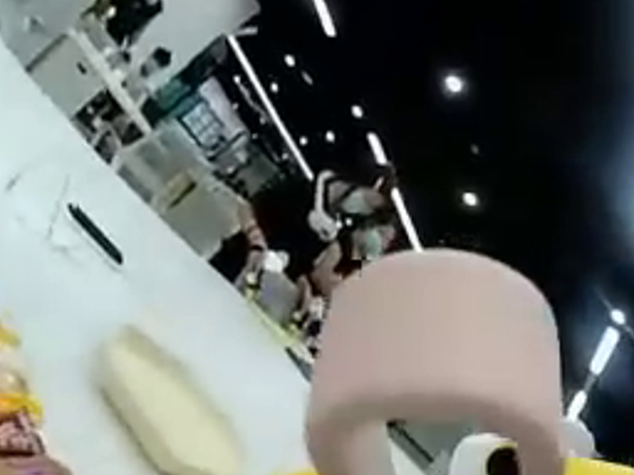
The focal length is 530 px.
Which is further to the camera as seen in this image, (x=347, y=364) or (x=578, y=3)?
(x=578, y=3)

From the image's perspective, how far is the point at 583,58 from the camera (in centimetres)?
251.7

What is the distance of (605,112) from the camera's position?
265.1 cm

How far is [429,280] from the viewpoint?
0.218 ft

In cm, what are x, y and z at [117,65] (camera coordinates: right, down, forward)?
(-165.4, -130.7, 382.5)

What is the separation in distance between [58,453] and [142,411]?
0.367ft

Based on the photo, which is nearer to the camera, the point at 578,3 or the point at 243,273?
the point at 243,273

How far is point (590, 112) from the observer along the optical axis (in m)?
2.779

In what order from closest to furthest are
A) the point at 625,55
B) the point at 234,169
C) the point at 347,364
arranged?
the point at 347,364, the point at 625,55, the point at 234,169

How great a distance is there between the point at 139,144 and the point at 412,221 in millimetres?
3197

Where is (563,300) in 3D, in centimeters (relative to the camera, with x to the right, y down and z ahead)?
(226.2, 61.2, 446.2)

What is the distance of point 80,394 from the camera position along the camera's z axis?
400 millimetres

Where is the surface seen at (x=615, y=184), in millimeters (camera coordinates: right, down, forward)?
(1924, -344, 2999)

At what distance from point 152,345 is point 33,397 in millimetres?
252

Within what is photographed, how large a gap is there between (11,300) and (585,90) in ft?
10.039

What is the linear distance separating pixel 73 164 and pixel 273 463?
2.098 feet

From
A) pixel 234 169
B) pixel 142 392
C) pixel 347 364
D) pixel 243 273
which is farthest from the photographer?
pixel 234 169

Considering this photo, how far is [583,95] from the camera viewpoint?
2.723 meters

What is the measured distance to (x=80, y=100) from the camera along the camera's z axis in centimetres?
272.4

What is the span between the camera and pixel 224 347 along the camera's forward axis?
39.36 inches

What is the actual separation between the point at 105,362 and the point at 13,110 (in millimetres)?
536

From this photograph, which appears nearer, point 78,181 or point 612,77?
point 78,181

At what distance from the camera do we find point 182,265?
124.5 cm
